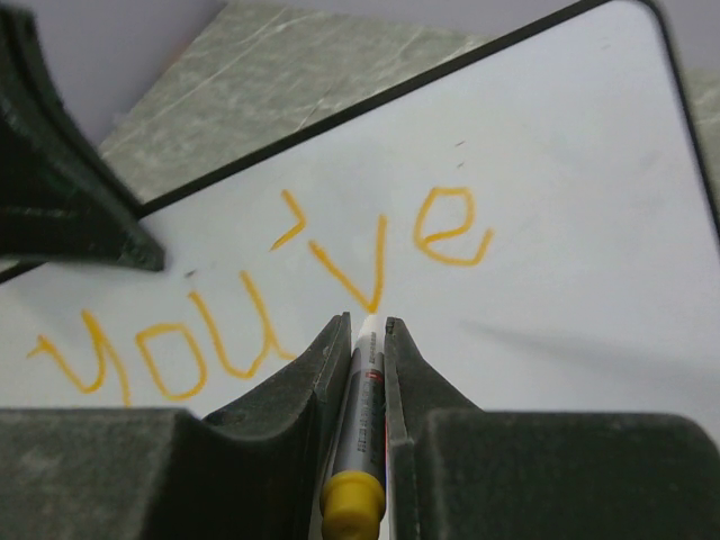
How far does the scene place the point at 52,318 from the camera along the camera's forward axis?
0.261 m

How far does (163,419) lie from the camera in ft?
0.115

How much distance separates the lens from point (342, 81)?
60.0cm

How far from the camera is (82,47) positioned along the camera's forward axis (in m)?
0.662

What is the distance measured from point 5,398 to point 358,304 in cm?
19.6

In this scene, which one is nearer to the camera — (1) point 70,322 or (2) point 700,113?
(1) point 70,322

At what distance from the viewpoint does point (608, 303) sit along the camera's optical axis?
252 millimetres

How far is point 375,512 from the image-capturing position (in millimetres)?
74

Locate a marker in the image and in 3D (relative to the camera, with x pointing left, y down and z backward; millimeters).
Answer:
(360, 428), at (0, 30, -92)

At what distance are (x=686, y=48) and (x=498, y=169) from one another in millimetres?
362

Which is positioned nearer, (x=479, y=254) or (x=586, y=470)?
(x=586, y=470)

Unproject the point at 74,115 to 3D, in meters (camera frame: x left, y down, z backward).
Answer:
(0.390, -0.212, -0.684)

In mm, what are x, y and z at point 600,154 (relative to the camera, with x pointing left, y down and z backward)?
(-120, -58, -237)

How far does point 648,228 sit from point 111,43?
0.727 m

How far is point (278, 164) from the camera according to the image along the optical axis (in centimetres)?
24.5

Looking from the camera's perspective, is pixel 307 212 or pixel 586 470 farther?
pixel 307 212

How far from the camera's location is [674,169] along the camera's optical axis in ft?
0.778

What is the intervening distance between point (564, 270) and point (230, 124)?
498mm
